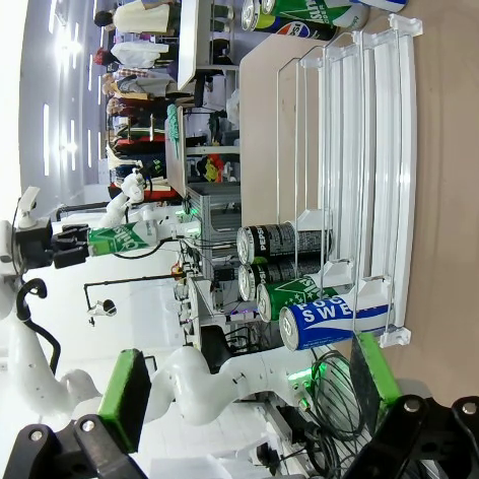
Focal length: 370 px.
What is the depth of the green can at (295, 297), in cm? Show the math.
True span: about 10.7 cm
Opposite edges: (258, 304), (336, 291)
Apparent span = sqrt((336 - 258)^2 + (304 - 291)^2) = 79 px
Distance from the camera = focal length * true span / apparent span = 370 * 10.7 / 79 = 50.1 cm
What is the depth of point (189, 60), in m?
1.751
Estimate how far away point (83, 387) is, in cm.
81.2
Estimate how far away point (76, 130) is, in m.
5.512
